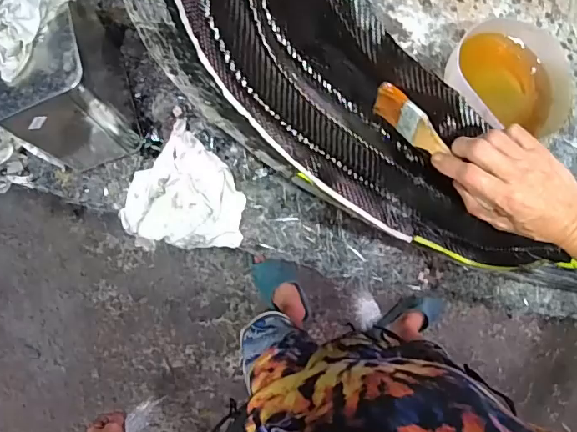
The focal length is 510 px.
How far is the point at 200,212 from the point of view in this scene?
25.27 inches

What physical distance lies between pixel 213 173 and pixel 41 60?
0.894 feet

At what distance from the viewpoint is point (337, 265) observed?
0.678m

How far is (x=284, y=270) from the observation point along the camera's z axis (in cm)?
136.9

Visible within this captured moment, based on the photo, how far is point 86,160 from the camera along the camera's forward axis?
649mm

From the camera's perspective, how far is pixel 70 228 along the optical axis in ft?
4.619

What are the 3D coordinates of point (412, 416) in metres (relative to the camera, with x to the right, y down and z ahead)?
(0.096, 0.164, 0.386)

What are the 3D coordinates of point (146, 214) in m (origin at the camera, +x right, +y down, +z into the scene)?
(-0.182, -0.001, 0.643)

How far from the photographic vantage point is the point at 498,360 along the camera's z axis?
1.482 metres

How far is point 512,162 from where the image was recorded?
39.8 cm

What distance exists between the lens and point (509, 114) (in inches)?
25.94

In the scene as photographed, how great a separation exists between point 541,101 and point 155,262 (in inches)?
43.04

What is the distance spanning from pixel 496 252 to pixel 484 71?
257 mm

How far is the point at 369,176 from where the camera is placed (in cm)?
50.9

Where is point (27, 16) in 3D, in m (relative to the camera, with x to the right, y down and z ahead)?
(-0.246, -0.176, 0.401)
